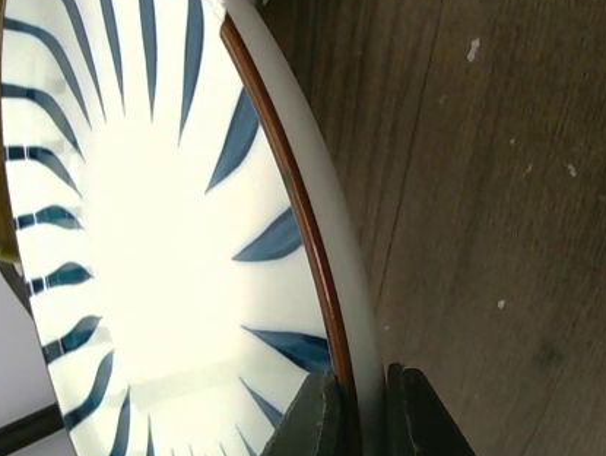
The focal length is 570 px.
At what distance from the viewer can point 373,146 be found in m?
0.27

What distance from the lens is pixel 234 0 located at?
0.09m

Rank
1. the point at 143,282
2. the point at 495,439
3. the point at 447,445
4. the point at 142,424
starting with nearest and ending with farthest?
the point at 447,445 < the point at 143,282 < the point at 142,424 < the point at 495,439

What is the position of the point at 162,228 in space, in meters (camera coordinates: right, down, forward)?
(-0.039, 0.000, 0.165)

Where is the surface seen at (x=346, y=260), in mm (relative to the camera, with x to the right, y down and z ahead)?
(6, 5, 83)

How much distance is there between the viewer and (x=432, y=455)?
66 mm

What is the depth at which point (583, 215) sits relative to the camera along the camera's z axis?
200 millimetres

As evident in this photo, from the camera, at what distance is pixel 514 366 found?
0.24m

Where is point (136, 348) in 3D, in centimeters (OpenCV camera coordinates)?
(-5.6, 4.1, 20.4)

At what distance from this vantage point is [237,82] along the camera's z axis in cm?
11.7

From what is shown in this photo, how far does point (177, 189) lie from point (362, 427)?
0.09 m

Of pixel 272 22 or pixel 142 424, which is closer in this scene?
pixel 142 424

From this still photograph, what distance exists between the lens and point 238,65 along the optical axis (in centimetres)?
8.6

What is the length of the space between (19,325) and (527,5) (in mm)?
775

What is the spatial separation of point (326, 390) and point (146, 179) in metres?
0.10

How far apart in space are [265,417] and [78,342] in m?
0.12

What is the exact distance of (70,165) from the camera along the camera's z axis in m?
0.20

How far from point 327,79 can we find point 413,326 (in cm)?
13.2

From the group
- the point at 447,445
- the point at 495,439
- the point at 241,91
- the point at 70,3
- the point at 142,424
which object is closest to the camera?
the point at 447,445

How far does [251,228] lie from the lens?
0.423ft

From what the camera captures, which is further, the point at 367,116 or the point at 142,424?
the point at 367,116

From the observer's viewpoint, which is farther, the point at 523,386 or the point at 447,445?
the point at 523,386

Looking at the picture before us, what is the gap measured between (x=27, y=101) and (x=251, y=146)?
123 mm
